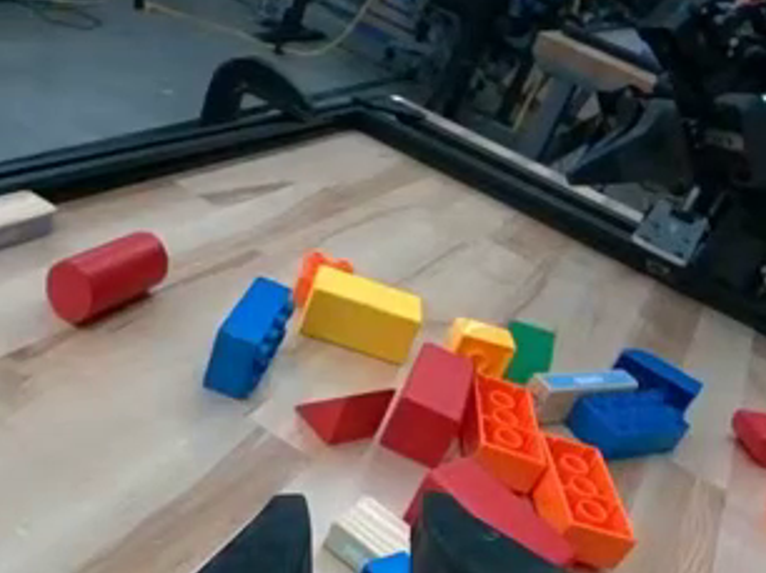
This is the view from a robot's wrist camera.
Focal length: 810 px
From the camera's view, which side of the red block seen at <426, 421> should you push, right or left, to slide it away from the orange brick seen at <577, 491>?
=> right
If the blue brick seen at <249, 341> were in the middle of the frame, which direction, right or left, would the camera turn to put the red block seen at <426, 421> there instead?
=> right
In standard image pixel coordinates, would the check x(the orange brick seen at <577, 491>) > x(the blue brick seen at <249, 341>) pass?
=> yes
